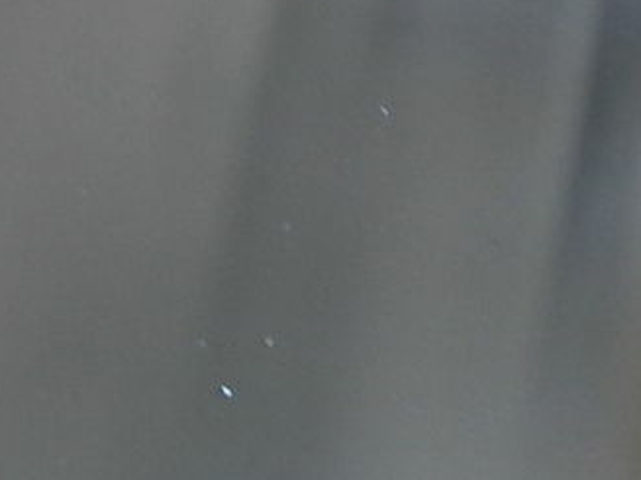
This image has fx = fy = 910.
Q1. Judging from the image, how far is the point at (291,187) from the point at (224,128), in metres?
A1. 0.034

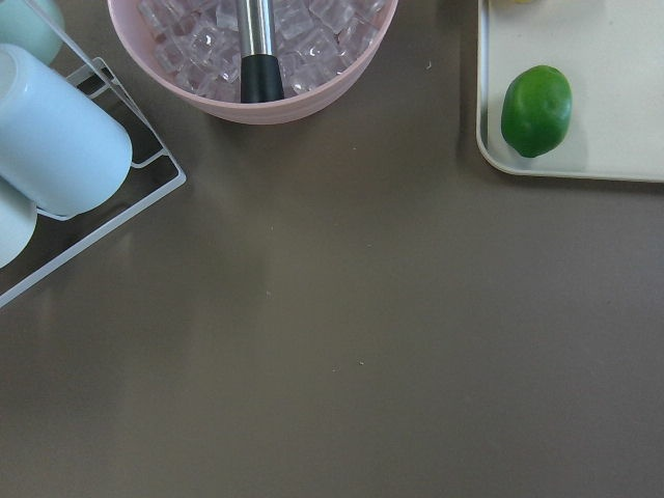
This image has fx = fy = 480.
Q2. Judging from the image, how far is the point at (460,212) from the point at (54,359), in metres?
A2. 0.341

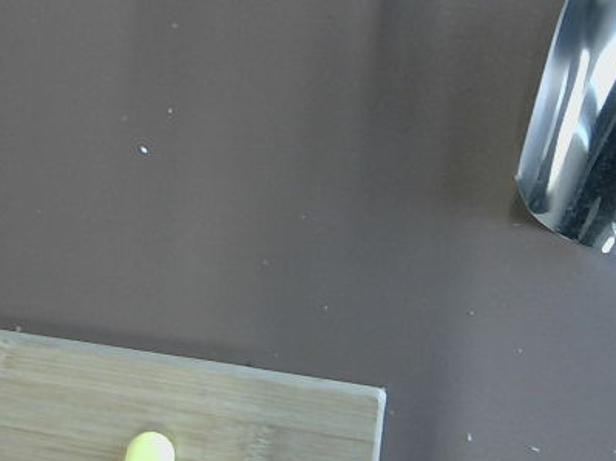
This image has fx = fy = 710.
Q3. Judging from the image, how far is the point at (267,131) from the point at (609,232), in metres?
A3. 0.161

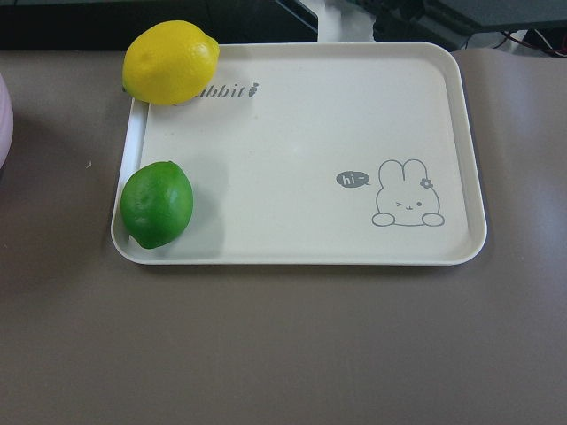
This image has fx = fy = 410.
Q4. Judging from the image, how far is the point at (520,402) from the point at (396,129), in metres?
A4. 0.239

